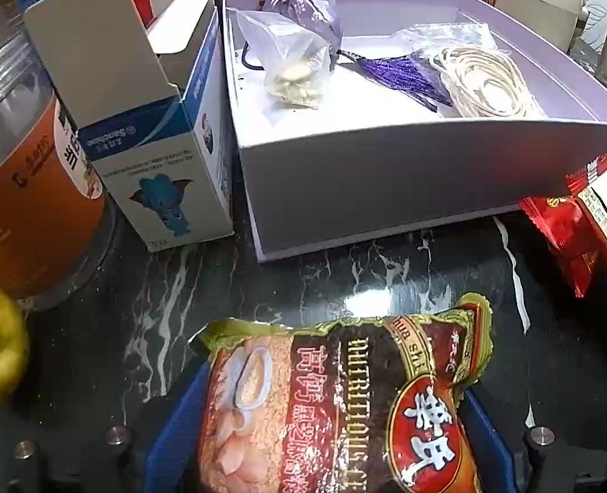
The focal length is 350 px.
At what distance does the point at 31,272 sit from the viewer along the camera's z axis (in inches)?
4.58

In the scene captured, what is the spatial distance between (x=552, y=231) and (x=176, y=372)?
0.166 metres

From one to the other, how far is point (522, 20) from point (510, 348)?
0.320 meters

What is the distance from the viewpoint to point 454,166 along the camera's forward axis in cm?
12.3

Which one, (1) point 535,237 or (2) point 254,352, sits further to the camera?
(1) point 535,237

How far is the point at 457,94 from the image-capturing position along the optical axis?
0.590 feet

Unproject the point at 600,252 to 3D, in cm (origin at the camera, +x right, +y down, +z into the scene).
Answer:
(12.2, 0.0, 10.7)

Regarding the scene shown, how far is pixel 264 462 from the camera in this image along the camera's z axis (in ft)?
0.232

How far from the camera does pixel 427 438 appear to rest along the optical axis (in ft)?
0.227

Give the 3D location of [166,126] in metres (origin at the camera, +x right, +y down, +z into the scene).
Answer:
(-0.044, -0.039, 0.102)

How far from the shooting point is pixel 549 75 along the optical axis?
0.186 m

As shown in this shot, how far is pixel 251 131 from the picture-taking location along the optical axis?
19.2 cm

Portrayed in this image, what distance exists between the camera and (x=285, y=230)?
134mm

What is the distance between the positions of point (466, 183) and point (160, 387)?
0.472 feet

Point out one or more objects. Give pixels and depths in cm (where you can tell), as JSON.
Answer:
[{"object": "clear bag", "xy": [294, 65]}, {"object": "purple pouch", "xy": [305, 7], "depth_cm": 20.1}, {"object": "blue-white carton", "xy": [156, 156], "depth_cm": 11.0}, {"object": "open lilac box", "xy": [385, 168], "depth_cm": 11.8}, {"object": "orange jar", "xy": [1, 179]}, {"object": "black marble table", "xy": [385, 260], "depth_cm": 14.4}]

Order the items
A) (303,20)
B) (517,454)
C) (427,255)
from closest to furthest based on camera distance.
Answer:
(517,454)
(427,255)
(303,20)

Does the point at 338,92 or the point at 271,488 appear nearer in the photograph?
the point at 271,488

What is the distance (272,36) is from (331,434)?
199 millimetres
